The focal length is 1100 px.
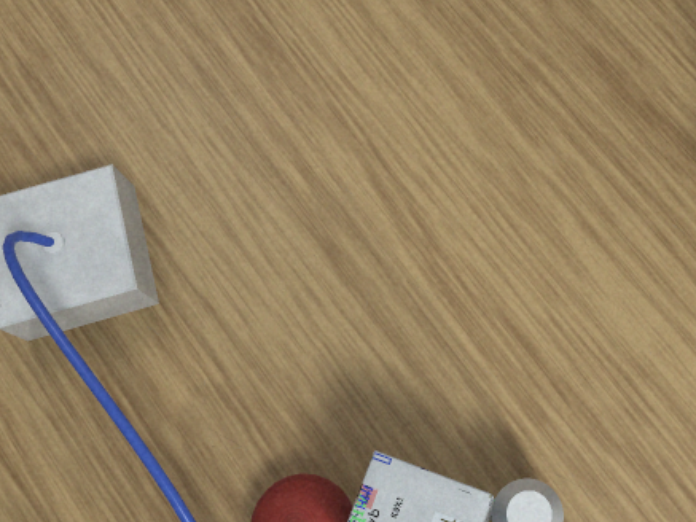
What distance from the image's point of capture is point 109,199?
92.1 centimetres

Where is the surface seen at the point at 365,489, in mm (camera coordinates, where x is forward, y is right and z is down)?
(703, 12, 144)

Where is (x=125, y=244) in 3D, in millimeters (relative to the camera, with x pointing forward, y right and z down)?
(910, -179, -14)

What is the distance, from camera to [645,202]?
92.5 centimetres

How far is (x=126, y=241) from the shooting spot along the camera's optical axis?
912 mm

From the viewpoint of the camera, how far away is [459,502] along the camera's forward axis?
693 mm

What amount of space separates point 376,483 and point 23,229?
1.295 feet

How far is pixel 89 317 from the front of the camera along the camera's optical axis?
945 millimetres

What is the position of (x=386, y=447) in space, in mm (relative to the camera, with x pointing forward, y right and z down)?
(905, 32, 152)

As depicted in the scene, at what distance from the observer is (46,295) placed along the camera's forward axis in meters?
0.908

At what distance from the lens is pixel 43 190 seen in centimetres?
93.1

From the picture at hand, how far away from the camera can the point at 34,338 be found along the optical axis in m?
0.961

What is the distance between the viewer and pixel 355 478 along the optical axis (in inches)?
35.52
